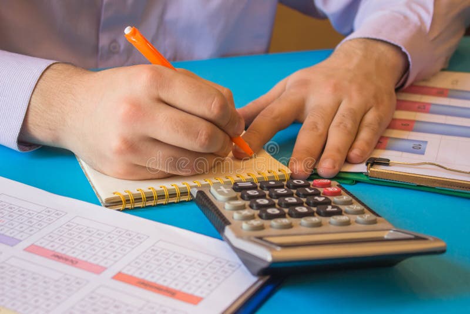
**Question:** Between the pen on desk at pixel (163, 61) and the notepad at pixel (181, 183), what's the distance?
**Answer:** It comes to 0.083 meters.

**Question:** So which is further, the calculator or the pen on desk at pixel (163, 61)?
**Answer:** It's the pen on desk.

